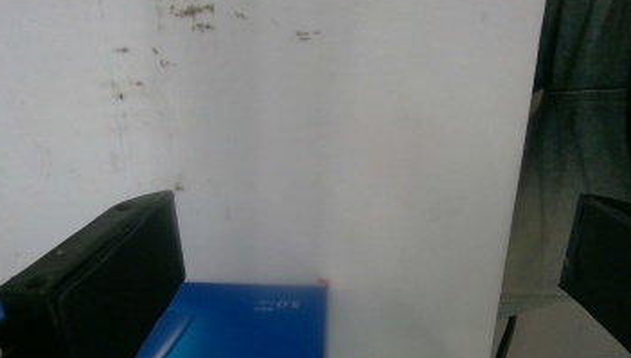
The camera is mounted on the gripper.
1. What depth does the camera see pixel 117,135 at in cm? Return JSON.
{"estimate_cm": 29.5}
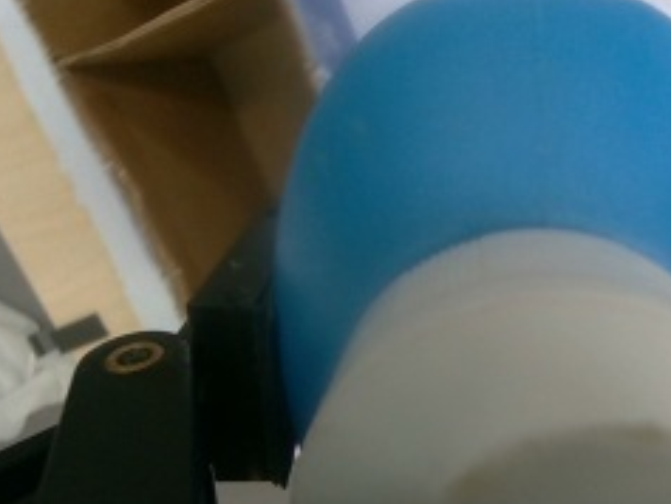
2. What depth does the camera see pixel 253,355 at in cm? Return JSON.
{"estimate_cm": 9.4}
